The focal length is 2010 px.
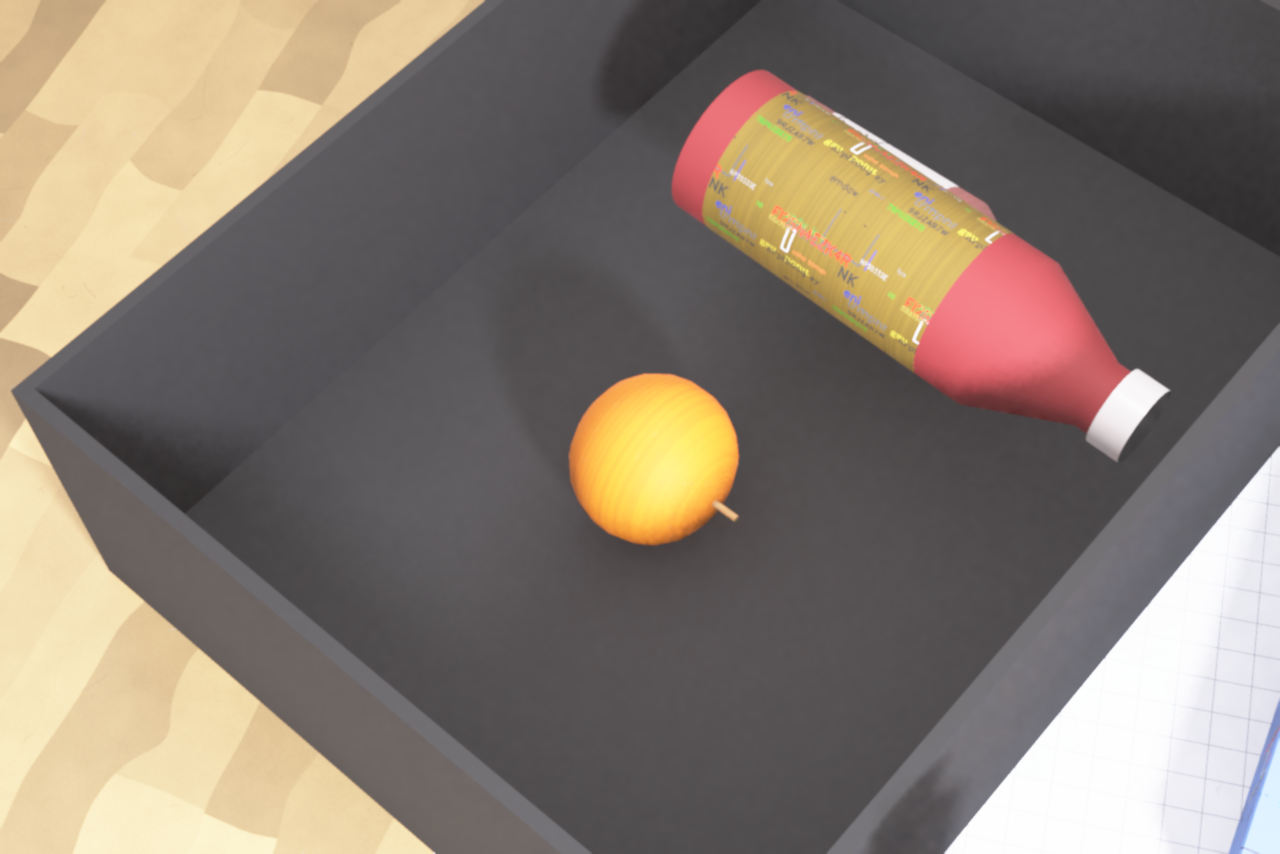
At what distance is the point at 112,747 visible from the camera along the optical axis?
704 mm

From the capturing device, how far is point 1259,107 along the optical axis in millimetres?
748

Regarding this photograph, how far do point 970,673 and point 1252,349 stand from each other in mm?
181

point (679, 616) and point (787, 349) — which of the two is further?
point (787, 349)

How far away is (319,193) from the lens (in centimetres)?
70.4

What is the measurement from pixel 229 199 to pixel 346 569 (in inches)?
7.47

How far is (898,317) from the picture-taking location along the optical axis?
0.692 m

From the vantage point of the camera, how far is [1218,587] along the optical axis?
0.721 m

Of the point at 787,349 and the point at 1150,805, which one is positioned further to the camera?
the point at 787,349

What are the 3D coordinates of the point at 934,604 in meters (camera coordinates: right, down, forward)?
(0.105, 0.064, 0.718)

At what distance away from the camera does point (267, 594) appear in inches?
23.55

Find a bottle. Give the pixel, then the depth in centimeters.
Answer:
[906, 264], 68.7 centimeters

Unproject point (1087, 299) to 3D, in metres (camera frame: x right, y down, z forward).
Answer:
(0.176, -0.050, 0.788)

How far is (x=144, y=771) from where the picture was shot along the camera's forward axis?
0.699 meters

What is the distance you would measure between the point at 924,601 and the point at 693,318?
0.495ft

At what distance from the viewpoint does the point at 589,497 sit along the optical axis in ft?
2.308

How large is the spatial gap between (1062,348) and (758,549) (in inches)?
5.30

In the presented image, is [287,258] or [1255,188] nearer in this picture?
[287,258]
